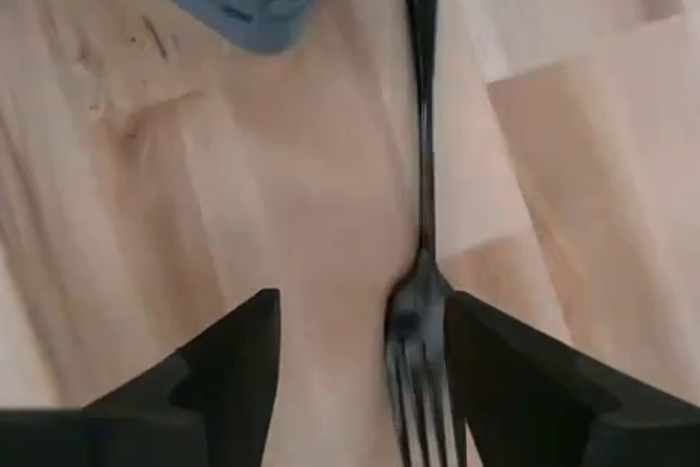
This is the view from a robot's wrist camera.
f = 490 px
Best lateral move for the gripper to clear the dark metal fork at column 420, row 291: left.
From the jaws, the thin dark handle at column 423, row 62 is off to the right as seen in the photo.
Considering only the image's vertical axis, the way the thin dark handle at column 423, row 62 lies from the dark metal fork at column 420, row 291 is up.
